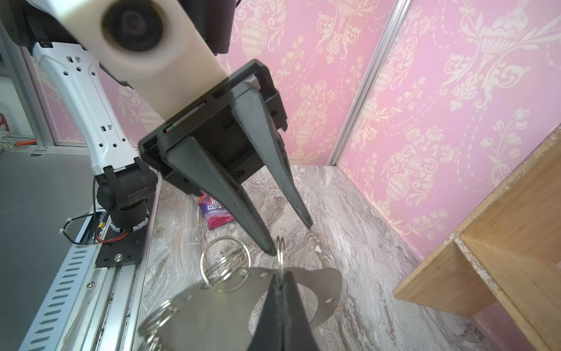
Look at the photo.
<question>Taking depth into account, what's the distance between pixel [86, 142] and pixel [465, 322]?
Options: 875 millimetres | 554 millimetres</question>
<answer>875 millimetres</answer>
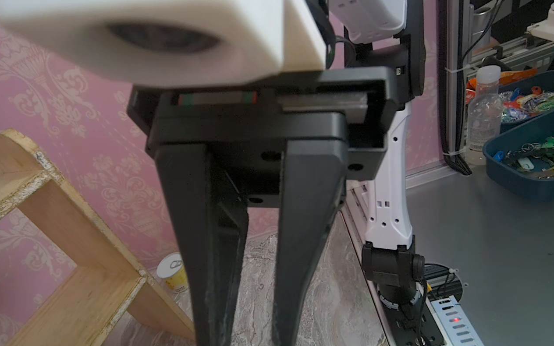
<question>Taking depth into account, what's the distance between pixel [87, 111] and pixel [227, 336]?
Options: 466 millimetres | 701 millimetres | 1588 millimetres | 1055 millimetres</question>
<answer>701 millimetres</answer>
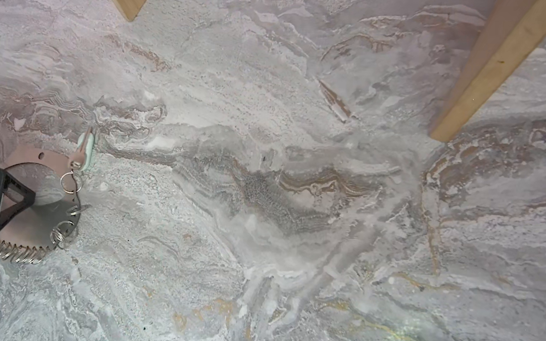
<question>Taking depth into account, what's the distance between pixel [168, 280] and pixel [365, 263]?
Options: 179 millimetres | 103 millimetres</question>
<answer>179 millimetres</answer>
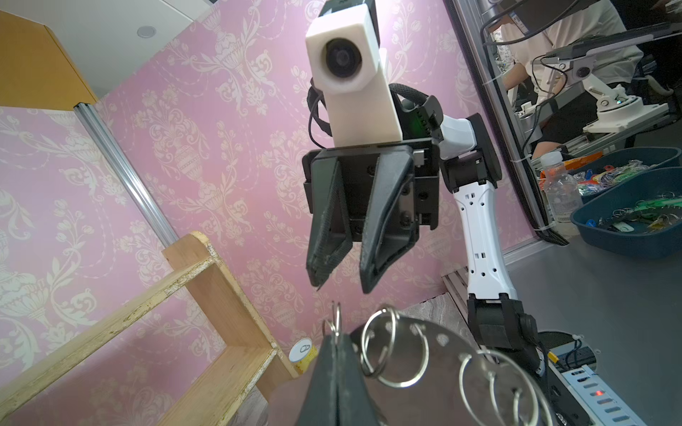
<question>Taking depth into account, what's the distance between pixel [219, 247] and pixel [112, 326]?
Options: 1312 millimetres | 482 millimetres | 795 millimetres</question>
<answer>482 millimetres</answer>
